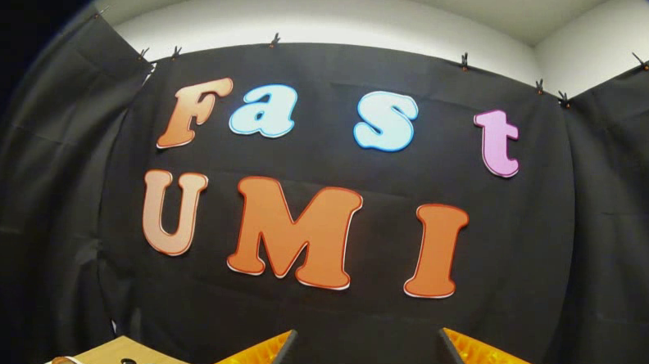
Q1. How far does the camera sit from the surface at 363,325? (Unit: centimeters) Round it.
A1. Roughly 64 cm from the viewpoint.

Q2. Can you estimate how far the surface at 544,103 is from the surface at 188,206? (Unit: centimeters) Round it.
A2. Approximately 149 cm.

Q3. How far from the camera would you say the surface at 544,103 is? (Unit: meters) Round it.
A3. About 0.86 m from the camera.

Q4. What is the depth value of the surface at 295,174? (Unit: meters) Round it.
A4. Its depth is about 0.80 m.

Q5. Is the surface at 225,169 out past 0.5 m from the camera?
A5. Yes.

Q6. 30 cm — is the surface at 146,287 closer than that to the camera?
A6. No.

